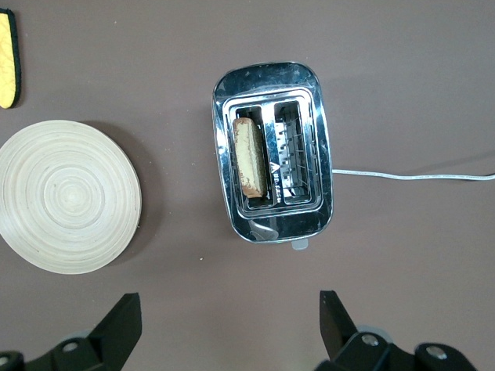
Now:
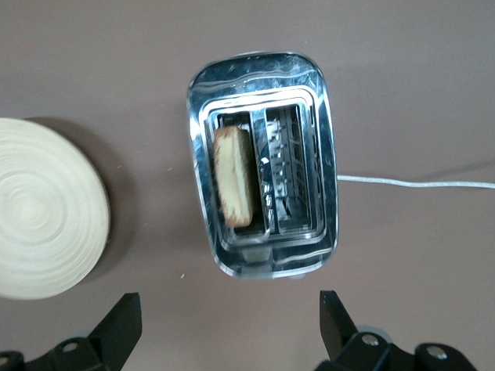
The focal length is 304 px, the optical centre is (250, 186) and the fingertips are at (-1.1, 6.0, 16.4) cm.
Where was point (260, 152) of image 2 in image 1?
[269, 138]
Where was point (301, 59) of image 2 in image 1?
[301, 66]
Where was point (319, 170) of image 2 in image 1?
[316, 152]
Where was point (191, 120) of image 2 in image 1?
[215, 115]
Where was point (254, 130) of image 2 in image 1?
[265, 121]
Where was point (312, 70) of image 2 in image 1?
[309, 74]
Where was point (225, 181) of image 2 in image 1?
[242, 155]
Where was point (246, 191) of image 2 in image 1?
[258, 170]
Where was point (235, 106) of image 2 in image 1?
[250, 102]
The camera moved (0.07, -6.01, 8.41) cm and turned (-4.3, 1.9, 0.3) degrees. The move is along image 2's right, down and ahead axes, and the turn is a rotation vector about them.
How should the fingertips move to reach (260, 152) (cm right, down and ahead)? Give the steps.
Match in image 1: (269, 138)
Lens distortion: small
Corrected for the turn = (269, 138) rotated by (4.3, -1.9, -0.3) degrees = (259, 114)
Disparity in y = 114 - 152 = -38 px
Pixels from centre = 114 - 186 = -72 px
Depth = (focal length × move down - pixels from centre × move ahead) / disparity = (304 × (-6.01) - (-72) × 8.41) / (-38) = (-1827.04 - (-605.52)) / (-38) = -1221.52 / (-38) = 32.1 cm
Right of the camera = (x - centre x) × depth / focal length = (260 - 250) × 32.1 / 304 = 1.1 cm
Down from the camera = (y - centre y) × depth / focal length = (152 - 186) × 32.1 / 304 = -3.6 cm
From the fingertips = (right, down, depth) - fingertips = (1.1, -3.6, 32.1) - (-1.1, 6.0, 16.4) = (2.2, -9.6, 15.7) cm
If I closed now, would that point be between the fingertips? no
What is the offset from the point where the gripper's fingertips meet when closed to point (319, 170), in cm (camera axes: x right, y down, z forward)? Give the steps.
Match in image 1: (316, 152)
Lens distortion: small
Corrected for the turn = (316, 152) rotated by (4.3, -1.9, -0.3) degrees = (306, 129)
Disparity in y = 129 - 170 = -41 px
Pixels from centre = 129 - 186 = -57 px
Depth = (focal length × move down - pixels from centre × move ahead) / disparity = (304 × (-6.01) - (-57) × 8.41) / (-41) = (-1827.04 - (-479.37)) / (-41) = -1347.67 / (-41) = 32.9 cm
Right of the camera = (x - centre x) × depth / focal length = (319 - 250) × 32.9 / 304 = 7.5 cm
Down from the camera = (y - centre y) × depth / focal length = (170 - 186) × 32.9 / 304 = -1.7 cm
From the fingertips = (right, down, depth) - fingertips = (7.5, -1.7, 32.9) - (-1.1, 6.0, 16.4) = (8.6, -7.7, 16.5) cm
If I closed now, would that point be between the fingertips? no
